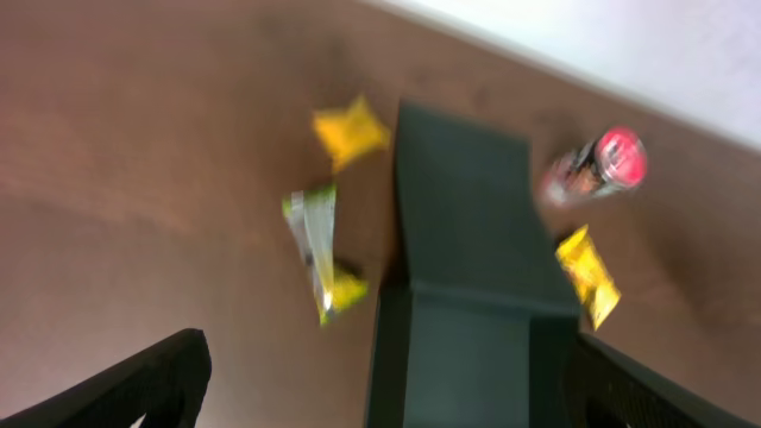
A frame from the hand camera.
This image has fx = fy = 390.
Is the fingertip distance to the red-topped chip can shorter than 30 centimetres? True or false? false
